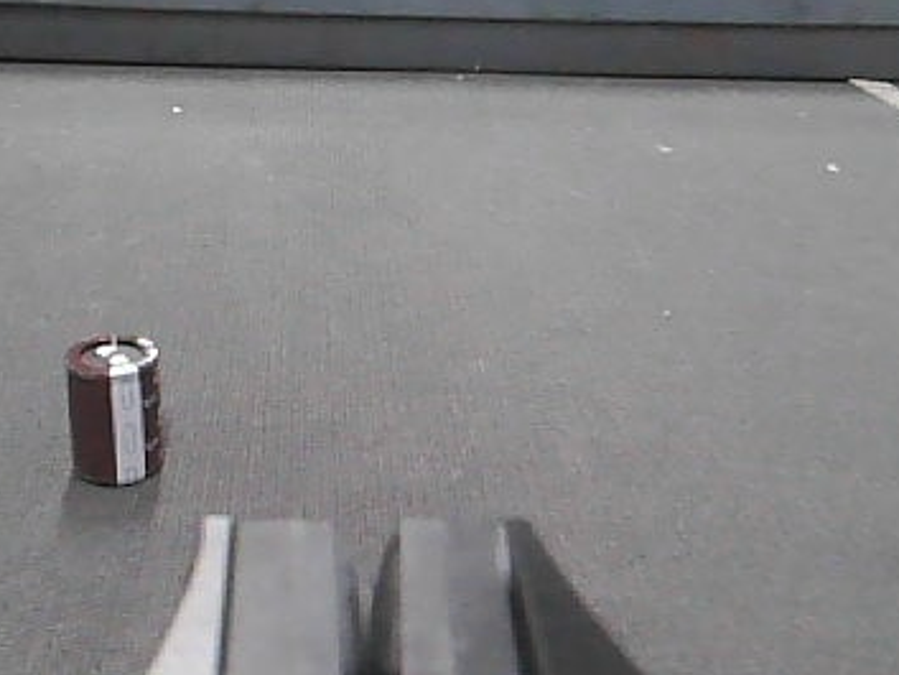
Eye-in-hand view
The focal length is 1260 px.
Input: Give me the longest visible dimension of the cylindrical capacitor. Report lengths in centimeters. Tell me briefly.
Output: Best guess, 5.0 cm.
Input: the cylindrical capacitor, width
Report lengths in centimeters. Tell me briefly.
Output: Around 2.9 cm across.
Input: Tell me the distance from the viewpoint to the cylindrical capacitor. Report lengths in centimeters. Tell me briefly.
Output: It's roughly 41.0 cm from the lens.
